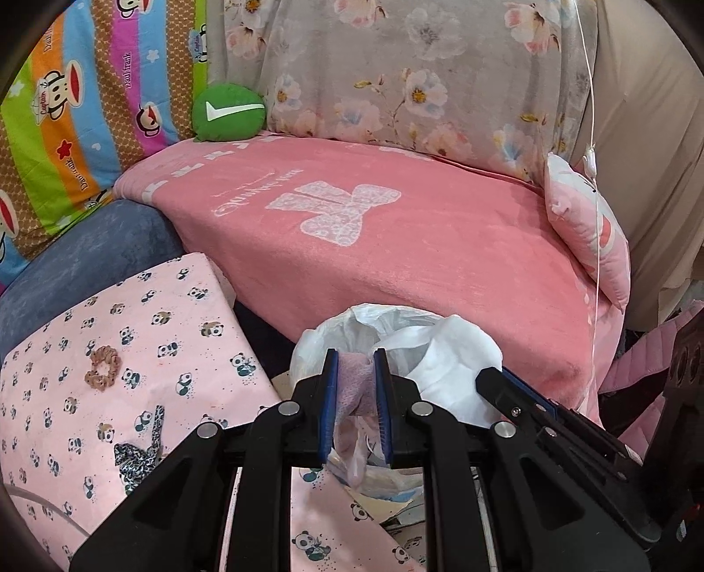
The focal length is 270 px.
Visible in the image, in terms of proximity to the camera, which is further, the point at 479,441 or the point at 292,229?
the point at 292,229

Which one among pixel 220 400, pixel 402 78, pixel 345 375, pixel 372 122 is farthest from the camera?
pixel 372 122

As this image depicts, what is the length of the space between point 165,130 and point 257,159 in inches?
20.96

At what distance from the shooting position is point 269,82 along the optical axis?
86.7 centimetres

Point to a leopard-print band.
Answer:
(141, 453)

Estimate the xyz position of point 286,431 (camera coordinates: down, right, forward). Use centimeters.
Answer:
(4.2, -2.1, 7.0)

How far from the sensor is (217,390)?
273 millimetres

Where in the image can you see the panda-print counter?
[110, 352]

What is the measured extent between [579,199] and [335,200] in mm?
561

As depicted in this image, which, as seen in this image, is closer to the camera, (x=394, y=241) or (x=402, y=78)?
(x=394, y=241)

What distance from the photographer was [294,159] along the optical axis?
0.748 m

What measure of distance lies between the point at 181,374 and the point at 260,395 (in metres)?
0.112

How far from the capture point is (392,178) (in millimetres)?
666

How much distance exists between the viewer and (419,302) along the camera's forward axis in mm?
380

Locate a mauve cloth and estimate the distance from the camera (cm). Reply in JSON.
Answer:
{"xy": [352, 387], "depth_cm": 12.3}

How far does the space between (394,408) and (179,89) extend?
131.3cm

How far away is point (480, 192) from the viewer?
0.659 metres

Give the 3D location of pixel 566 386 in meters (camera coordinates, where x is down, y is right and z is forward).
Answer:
(0.156, 0.333, 0.319)

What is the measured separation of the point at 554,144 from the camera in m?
0.599

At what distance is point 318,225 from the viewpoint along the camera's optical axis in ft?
1.516
